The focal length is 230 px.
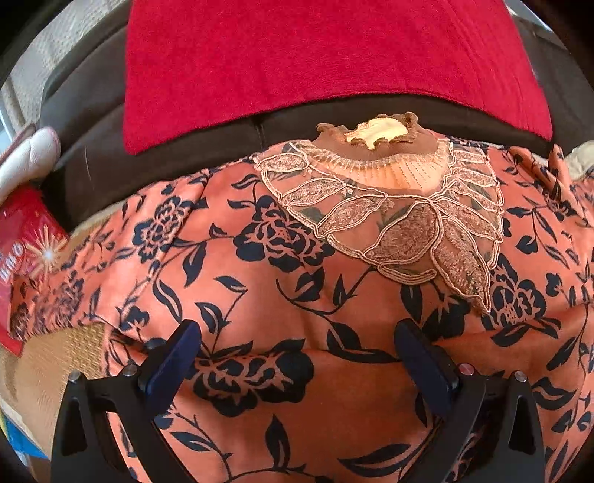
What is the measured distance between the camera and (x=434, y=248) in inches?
4.54

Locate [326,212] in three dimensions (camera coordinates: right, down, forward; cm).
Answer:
(2.2, -3.0, 16.4)

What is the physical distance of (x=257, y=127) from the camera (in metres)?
0.286

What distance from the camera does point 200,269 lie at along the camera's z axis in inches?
5.92

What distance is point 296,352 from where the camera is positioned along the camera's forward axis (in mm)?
109

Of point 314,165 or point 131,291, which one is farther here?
point 314,165

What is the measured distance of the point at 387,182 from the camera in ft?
0.531

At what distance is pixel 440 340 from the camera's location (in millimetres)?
92

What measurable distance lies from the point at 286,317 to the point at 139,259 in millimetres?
137

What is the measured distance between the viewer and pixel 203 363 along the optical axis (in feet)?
0.369

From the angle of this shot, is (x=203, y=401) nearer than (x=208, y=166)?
Yes

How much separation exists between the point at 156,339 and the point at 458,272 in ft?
0.622

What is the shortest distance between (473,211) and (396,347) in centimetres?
11.3

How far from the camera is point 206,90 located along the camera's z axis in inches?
9.66

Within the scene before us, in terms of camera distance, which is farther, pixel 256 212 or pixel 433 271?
pixel 256 212

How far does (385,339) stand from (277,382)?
0.059 meters

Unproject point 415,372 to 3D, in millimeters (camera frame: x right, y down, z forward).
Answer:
(52, 51, 79)
